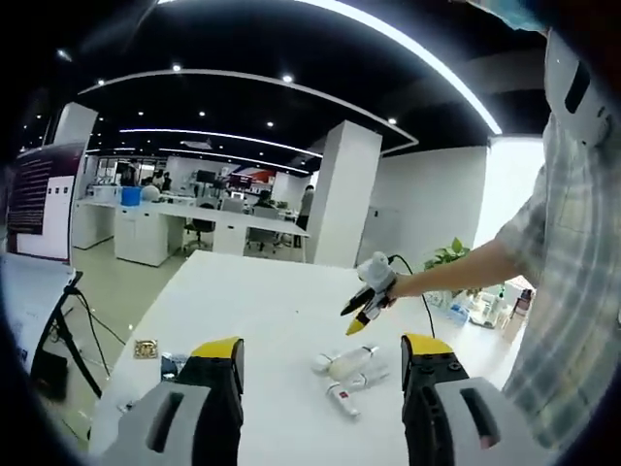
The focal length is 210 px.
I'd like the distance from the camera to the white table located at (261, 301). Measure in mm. Depth: 682 mm.
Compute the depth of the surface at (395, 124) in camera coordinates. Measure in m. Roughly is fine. Close to 2.57 m.
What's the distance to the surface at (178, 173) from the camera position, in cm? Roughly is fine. Depth: 459 cm.
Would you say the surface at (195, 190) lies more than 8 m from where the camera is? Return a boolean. false
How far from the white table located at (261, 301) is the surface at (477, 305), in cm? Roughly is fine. About 130 cm, straight-line.
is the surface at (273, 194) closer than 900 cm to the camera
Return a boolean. true
